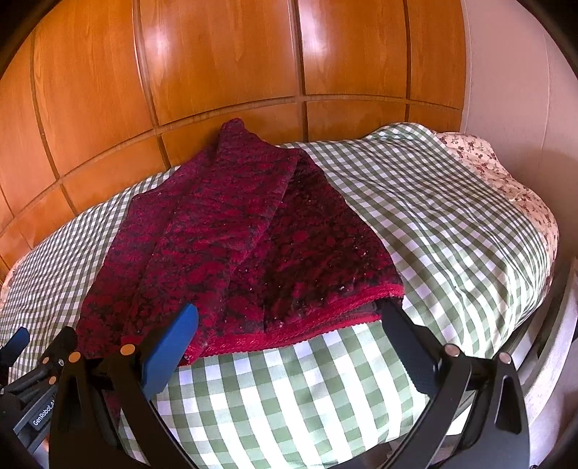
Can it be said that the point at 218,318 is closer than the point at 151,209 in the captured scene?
Yes

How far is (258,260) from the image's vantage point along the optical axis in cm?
26.5

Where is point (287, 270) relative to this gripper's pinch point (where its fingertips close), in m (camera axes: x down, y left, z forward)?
(-0.006, 0.001, 0.111)

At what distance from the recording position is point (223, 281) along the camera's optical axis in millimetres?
192

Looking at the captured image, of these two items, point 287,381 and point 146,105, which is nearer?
point 287,381

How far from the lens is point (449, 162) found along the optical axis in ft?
1.52

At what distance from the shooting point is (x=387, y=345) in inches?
7.07

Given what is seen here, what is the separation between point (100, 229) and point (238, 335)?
43.2cm

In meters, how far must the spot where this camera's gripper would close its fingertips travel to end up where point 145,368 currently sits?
0.09

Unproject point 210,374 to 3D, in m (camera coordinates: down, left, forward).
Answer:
(0.125, 0.072, 0.173)

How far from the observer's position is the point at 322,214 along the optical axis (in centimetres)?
30.2

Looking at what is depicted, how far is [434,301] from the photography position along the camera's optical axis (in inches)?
7.76

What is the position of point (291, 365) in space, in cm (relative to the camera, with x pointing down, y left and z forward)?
(11.3, -0.4, 18.0)

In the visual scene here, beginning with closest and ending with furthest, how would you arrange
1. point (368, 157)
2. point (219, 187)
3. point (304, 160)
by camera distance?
point (219, 187)
point (304, 160)
point (368, 157)

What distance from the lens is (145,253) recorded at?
26.4 cm

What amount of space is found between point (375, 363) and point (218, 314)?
0.484 ft

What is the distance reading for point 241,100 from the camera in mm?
478

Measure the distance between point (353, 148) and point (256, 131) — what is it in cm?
26.3

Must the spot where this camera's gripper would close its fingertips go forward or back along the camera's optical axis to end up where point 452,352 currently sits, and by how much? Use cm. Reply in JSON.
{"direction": "back", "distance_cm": 7.2}

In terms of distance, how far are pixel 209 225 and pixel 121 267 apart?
0.15m

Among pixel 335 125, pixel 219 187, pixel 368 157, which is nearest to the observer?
pixel 219 187

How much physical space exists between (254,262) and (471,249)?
316 millimetres

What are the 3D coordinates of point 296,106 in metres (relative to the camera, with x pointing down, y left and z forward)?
(-0.373, -0.025, 0.530)

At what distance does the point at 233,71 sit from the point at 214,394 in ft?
2.05

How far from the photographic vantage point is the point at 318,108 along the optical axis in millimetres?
548

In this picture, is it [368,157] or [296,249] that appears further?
[368,157]

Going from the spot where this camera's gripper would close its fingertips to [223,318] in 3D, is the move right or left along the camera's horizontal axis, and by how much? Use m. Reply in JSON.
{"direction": "left", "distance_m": 0.056}
